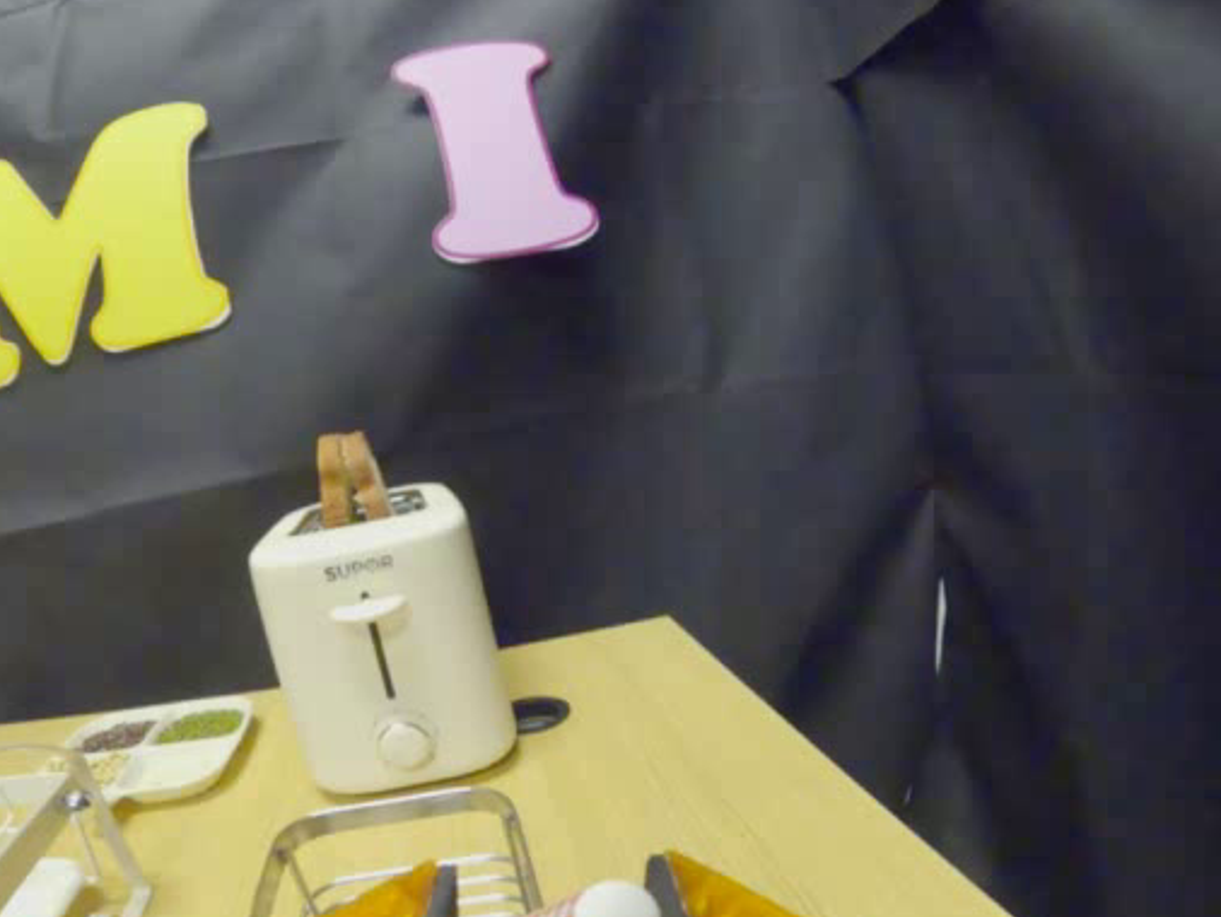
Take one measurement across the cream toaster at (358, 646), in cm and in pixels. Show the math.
Physical size ≈ 11.4 cm
Opposite edges: (277, 666), (488, 616)
Size in pixels = √((488 − 277)² + (666 − 616)²) = 217 px
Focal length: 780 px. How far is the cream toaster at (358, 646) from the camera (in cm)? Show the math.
Depth = focal length × physical size / size in pixels = 780 × 11.4 / 217 = 41.0 cm
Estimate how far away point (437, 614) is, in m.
0.388
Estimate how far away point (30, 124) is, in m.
0.507
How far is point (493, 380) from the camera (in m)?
0.662
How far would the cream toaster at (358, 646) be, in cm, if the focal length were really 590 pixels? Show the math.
Depth = focal length × physical size / size in pixels = 590 × 11.4 / 217 = 31.0 cm
